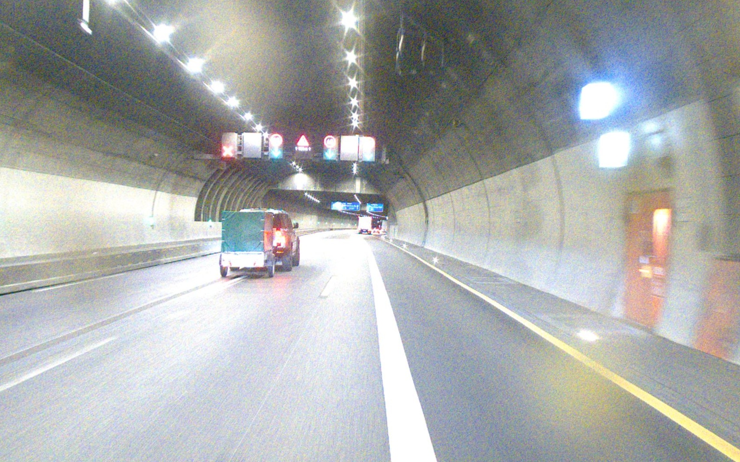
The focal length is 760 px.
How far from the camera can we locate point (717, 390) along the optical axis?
6.61 metres

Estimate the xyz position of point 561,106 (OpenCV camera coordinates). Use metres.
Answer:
(3.80, -2.36, 14.96)

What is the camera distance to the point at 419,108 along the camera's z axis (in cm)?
2974

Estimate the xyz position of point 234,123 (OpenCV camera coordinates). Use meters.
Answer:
(-8.36, -6.36, 47.09)

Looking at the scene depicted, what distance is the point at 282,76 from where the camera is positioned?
1443 inches

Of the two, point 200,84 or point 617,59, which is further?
point 200,84

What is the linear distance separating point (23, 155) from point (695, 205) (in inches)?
936

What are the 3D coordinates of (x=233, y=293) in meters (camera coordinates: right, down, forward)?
(-2.90, 1.27, 16.29)

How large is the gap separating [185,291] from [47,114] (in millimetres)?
13340

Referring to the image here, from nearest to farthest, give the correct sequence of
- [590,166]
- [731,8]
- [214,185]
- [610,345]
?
[731,8] < [610,345] < [590,166] < [214,185]

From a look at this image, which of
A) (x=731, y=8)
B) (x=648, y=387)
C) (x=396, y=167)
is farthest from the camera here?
(x=396, y=167)

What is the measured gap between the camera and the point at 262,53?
104 feet

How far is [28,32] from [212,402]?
1821cm

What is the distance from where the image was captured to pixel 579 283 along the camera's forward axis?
15.1 m

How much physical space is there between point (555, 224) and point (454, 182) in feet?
55.0

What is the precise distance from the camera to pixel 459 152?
29.4 m

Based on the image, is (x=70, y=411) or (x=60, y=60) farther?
(x=60, y=60)

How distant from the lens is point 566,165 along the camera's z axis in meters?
16.1

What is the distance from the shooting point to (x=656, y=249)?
11.4 m

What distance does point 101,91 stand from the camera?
2875 centimetres

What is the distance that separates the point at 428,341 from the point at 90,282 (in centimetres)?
1183

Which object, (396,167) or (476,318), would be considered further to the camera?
(396,167)

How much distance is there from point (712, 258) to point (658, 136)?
7.16 feet
